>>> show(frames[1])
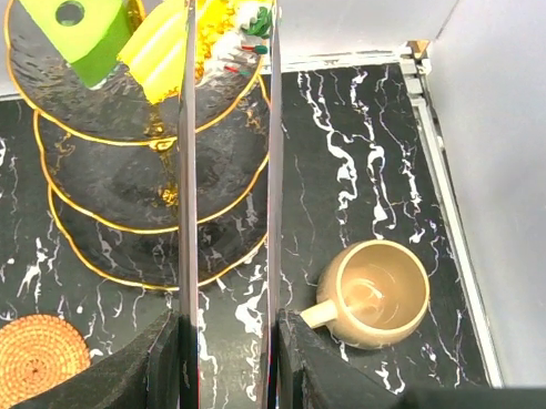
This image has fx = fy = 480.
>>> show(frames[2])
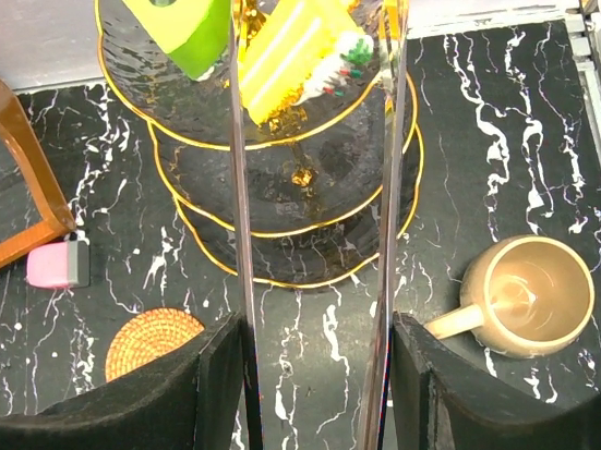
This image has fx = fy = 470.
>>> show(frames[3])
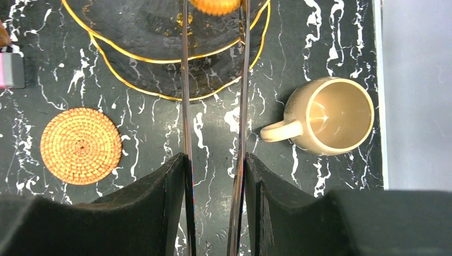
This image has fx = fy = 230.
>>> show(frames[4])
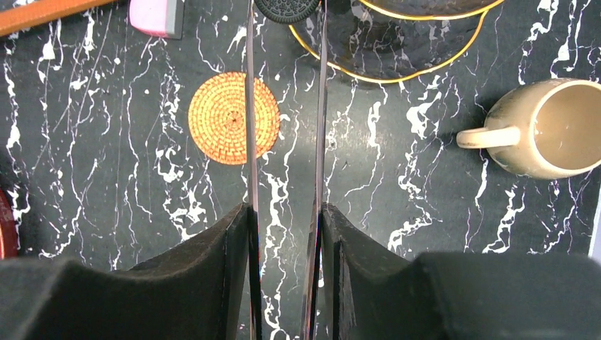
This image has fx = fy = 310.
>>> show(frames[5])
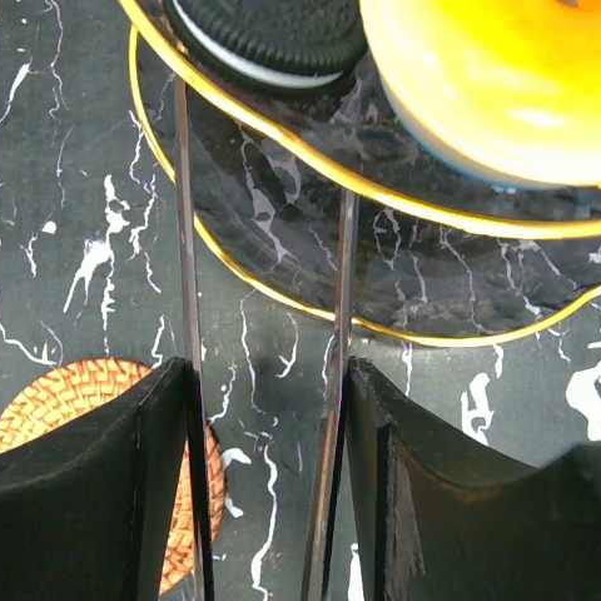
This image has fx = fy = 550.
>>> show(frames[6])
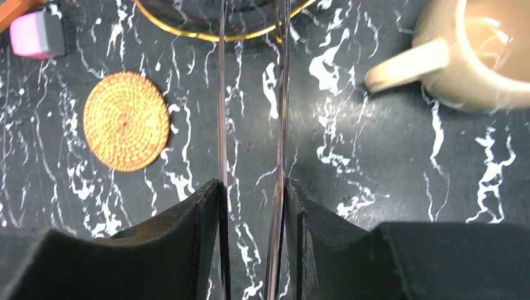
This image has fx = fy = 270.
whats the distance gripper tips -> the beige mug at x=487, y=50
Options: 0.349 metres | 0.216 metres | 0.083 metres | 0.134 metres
0.216 metres

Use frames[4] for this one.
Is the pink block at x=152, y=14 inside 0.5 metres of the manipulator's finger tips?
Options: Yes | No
Yes

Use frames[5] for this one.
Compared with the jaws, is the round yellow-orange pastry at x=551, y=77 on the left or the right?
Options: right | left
right

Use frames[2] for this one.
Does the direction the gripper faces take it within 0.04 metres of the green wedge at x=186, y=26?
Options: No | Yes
No

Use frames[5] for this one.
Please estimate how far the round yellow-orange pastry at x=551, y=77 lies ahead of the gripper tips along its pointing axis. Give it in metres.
0.006 metres

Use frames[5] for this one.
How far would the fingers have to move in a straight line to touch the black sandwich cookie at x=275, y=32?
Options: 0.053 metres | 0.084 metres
0.084 metres

